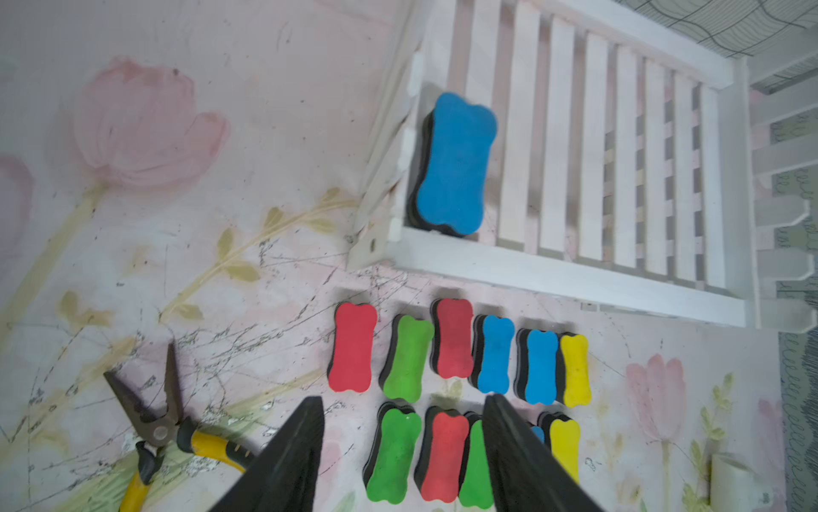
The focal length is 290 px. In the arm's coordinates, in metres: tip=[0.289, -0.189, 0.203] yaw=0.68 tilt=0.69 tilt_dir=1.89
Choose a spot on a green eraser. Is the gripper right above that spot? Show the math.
Green eraser: at (413, 333)
Going straight down, the gripper lands at: (351, 342)
Offset right in the picture ≈ 0.059 m
Offset up in the picture ≈ 0.006 m
Picture right, in the arm's axes = (cos(yaw), sin(yaw)) = (cos(0.68), sin(0.68)) = (0.778, 0.629)
Picture up, in the arm's axes = (-sin(yaw), cos(yaw)) = (-0.629, 0.778)
Move = offset right · picture right + offset up · picture up = 0.059 · (0.778, 0.629) + 0.006 · (-0.629, 0.778) = (0.042, 0.042) m
Goal = tip + move = (0.289, -0.189) + (0.042, 0.042) = (0.331, -0.147) m
Distance to move = √(0.042² + 0.042²) = 0.059 m
Lined up (within 0.02 m)? 0.059 ≥ 0.02, so no
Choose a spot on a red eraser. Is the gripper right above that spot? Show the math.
Red eraser: at (356, 318)
Going straight down, the gripper lands at: (351, 342)
Offset right in the picture ≈ 0.004 m
Offset up in the picture ≈ 0.020 m
Picture right, in the arm's axes = (cos(yaw), sin(yaw)) = (cos(0.68), sin(0.68)) = (0.778, 0.629)
Picture up, in the arm's axes = (-sin(yaw), cos(yaw)) = (-0.629, 0.778)
Move = offset right · picture right + offset up · picture up = 0.004 · (0.778, 0.629) + 0.020 · (-0.629, 0.778) = (-0.009, 0.018) m
Goal = tip + move = (0.289, -0.189) + (-0.009, 0.018) = (0.280, -0.171) m
Distance to move = √((-0.009)² + 0.018²) = 0.02012 m
Lined up (within 0.02 m)? 0.02012 ≥ 0.02, so no
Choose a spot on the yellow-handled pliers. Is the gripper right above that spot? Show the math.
Yellow-handled pliers: at (166, 429)
Going straight down, the gripper lands at: (351, 342)
Offset right in the picture ≈ -0.139 m
Offset up in the picture ≈ -0.057 m
Picture right, in the arm's axes = (cos(yaw), sin(yaw)) = (cos(0.68), sin(0.68)) = (0.778, 0.629)
Picture up, in the arm's axes = (-sin(yaw), cos(yaw)) = (-0.629, 0.778)
Move = offset right · picture right + offset up · picture up = -0.139 · (0.778, 0.629) + (-0.057) · (-0.629, 0.778) = (-0.072, -0.132) m
Goal = tip + move = (0.289, -0.189) + (-0.072, -0.132) = (0.217, -0.321) m
Distance to move = √((-0.072)² + (-0.132)²) = 0.150 m
Lined up (within 0.02 m)? 0.150 ≥ 0.02, so no
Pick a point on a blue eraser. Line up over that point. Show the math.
Blue eraser: at (447, 203)
Going straight down, the gripper lands at: (351, 342)
Offset right in the picture ≈ 0.033 m
Offset up in the picture ≈ 0.081 m
Picture right, in the arm's axes = (cos(yaw), sin(yaw)) = (cos(0.68), sin(0.68)) = (0.778, 0.629)
Picture up, in the arm's axes = (-sin(yaw), cos(yaw)) = (-0.629, 0.778)
Move = offset right · picture right + offset up · picture up = 0.033 · (0.778, 0.629) + 0.081 · (-0.629, 0.778) = (-0.025, 0.084) m
Goal = tip + move = (0.289, -0.189) + (-0.025, 0.084) = (0.264, -0.105) m
Distance to move = √((-0.025)² + 0.084²) = 0.088 m
Already lined up (within 0.02 m)? 0.088 ≥ 0.02, so no
